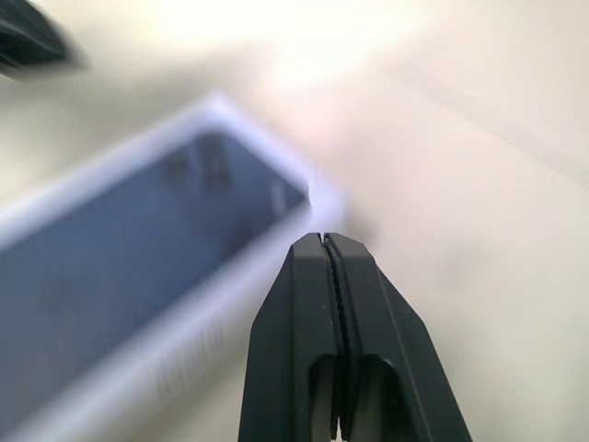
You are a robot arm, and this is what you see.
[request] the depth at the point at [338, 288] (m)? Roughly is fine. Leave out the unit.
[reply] 0.07
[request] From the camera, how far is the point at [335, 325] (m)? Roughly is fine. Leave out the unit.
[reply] 0.06
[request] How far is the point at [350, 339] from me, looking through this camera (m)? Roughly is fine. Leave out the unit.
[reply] 0.06
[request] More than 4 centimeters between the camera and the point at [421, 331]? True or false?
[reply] True
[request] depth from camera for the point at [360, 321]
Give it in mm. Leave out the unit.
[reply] 62
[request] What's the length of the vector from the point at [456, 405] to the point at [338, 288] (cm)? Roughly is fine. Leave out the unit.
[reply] 3
